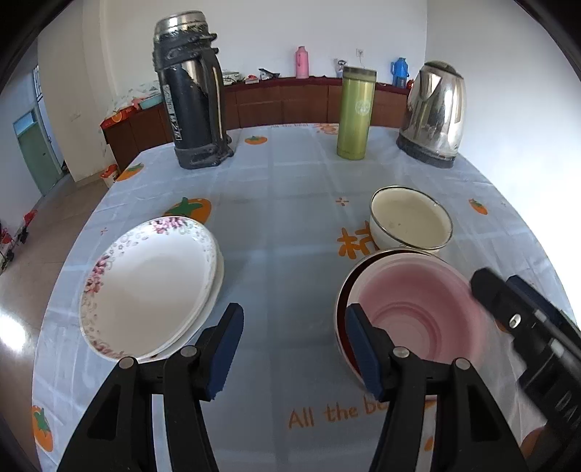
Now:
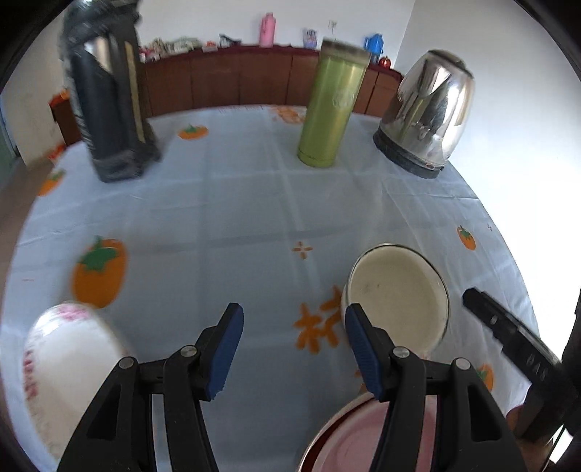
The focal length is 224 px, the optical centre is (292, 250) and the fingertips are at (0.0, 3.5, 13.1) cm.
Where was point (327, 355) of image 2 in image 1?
[362, 260]
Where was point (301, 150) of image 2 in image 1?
[339, 148]
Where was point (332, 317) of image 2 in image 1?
[365, 238]
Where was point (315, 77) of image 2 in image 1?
[342, 94]
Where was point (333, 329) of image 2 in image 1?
[366, 245]
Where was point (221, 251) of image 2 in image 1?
[284, 201]
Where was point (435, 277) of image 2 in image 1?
[440, 209]
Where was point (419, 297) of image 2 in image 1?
[430, 225]
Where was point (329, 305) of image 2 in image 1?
[362, 231]
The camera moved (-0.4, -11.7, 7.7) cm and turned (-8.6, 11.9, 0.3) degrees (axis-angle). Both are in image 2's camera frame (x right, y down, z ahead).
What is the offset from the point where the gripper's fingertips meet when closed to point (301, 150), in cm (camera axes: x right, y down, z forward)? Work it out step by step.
Match in image 1: (339, 148)
Lens distortion: too large to triangulate
Depth by eye ≈ 30.7 cm
Right of the camera ≈ 1.3 cm
Down from the camera ≈ -14.7 cm
Offset = (right, down, depth) - fingertips = (1.3, -14.7, 30.7) - (0.0, 3.5, 13.1) = (1.3, -18.2, 17.6) cm
If I closed now, would that point be between the fingertips? no
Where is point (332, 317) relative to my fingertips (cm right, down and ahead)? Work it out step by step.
Match in image 1: (365, 238)
Lens distortion: small
Without the rotation = (365, 238) rotated by (8.6, -11.9, -0.3) degrees = (317, 205)
Disparity in y = 205 - 317 = -112 px
Pixels from centre = 205 - 250 = -45 px
Depth = (focal length · move down - pixels from centre · move ahead) / disparity = (224 · (-11.7) - (-45) · 7.7) / (-112) = (-2620.8 - (-346.5)) / (-112) = -2274.3 / (-112) = 20.3 cm
Right of the camera ≈ 3.8 cm
Down from the camera ≈ 6.4 cm
Offset = (right, down, depth) - fingertips = (3.8, 6.4, 20.3) - (0.0, 3.5, 13.1) = (3.8, 2.9, 7.2) cm
If I closed now, would that point be between the fingertips? no
